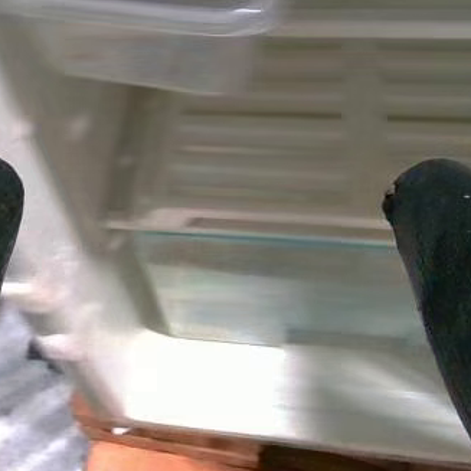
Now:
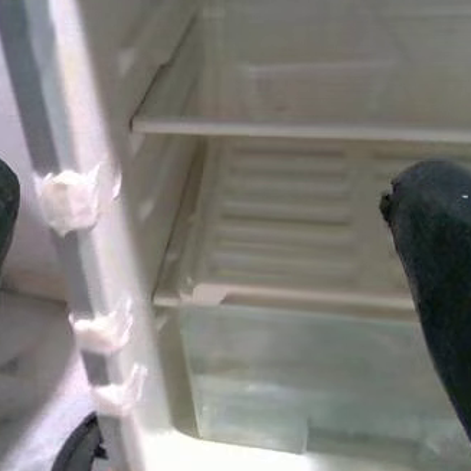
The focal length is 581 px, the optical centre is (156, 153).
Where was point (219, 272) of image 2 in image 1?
[180, 189]
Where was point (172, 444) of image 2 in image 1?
[141, 348]
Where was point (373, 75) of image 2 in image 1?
out of view
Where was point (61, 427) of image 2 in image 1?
hidden
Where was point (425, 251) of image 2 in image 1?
on the gripper
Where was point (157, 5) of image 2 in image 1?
out of view
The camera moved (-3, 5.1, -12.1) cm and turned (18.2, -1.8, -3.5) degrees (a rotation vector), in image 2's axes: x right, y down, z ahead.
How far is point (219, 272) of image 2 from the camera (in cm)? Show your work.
Match in image 1: (180, 189)
Lens distortion: small
Without the rotation = (180, 189) rotated by (-18.2, 1.8, 3.5) degrees = (193, 387)
Disparity in y = 387 - 272 = 115 px
Pixels from centre = 387 - 153 = 234 px
Depth = (focal length * move down - pixels from centre * move ahead) / disparity = (581 * 5.1 - 234 * (-12.1)) / 115 = (2963.1 - (-2831.4)) / 115 = 5794.5 / 115 = 50.4 cm
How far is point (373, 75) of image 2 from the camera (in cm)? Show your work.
Match in image 1: out of view, so can't triangulate
Estimated depth: about 60.6 cm
